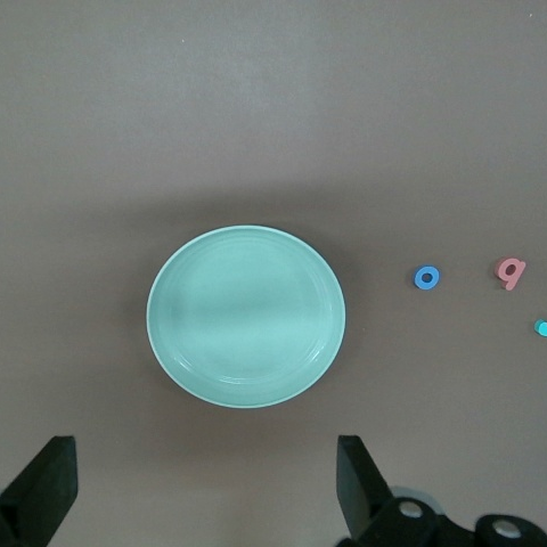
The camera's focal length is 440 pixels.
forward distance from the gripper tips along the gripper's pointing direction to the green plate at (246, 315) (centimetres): 30
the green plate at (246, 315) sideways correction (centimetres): right by 2
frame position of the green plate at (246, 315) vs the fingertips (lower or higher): higher
